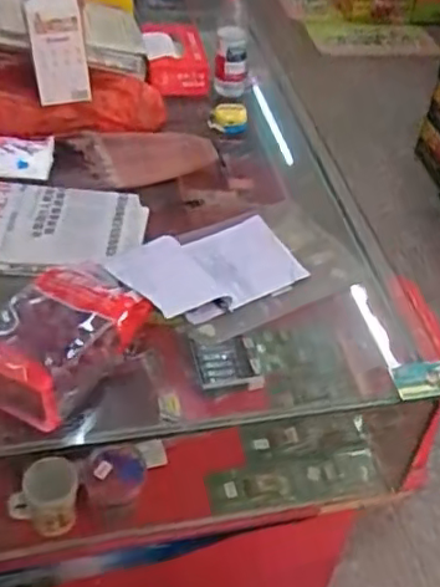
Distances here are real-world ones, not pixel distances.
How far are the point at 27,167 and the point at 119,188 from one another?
16.9 centimetres

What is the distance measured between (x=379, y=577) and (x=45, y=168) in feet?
3.68

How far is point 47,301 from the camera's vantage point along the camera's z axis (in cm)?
89.3

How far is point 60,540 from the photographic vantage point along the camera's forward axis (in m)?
0.99

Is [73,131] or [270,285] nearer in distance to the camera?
[270,285]

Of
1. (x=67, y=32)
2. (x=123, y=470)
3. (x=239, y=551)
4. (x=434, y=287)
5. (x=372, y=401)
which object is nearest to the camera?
(x=372, y=401)

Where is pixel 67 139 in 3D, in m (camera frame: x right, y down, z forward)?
(-0.272, -0.275, 1.246)

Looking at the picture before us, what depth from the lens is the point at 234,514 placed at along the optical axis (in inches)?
40.66

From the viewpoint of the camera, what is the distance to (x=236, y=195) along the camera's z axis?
1.54 meters

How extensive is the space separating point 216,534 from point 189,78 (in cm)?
88.0

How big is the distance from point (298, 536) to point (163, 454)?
0.41m

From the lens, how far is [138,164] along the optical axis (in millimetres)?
1226

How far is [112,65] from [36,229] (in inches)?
17.30

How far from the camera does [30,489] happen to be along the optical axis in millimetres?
933

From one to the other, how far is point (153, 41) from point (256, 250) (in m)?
0.63

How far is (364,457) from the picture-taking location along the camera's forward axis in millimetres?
1091

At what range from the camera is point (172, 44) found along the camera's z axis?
56.82 inches

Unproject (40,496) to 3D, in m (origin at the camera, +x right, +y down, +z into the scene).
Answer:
(-0.235, 0.266, 0.933)

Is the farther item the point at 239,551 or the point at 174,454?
the point at 239,551

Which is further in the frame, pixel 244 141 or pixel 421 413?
pixel 244 141

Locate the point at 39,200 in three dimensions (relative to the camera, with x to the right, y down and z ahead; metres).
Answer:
(-0.280, -0.144, 1.086)

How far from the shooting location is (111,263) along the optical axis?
40.00 inches

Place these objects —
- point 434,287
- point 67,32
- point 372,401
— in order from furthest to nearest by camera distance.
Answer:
point 434,287
point 67,32
point 372,401
